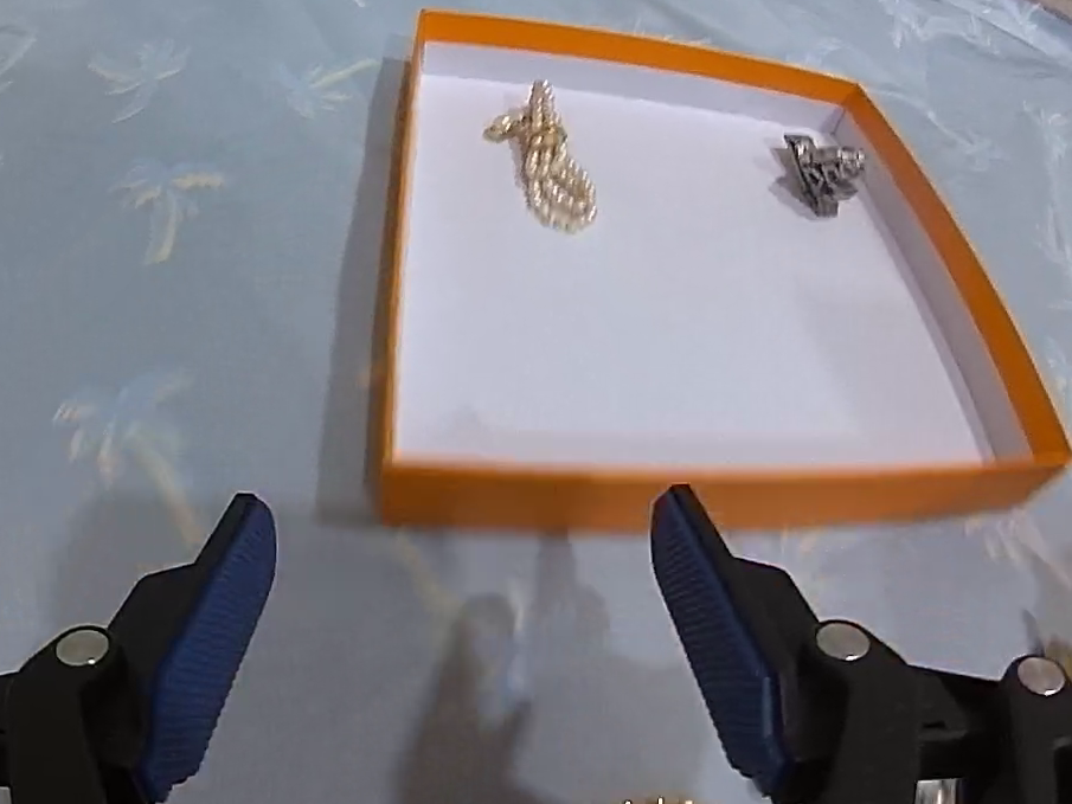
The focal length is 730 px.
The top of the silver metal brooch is 2.8 cm above the bed.
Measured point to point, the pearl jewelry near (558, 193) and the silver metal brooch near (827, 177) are 11.3 cm apart.
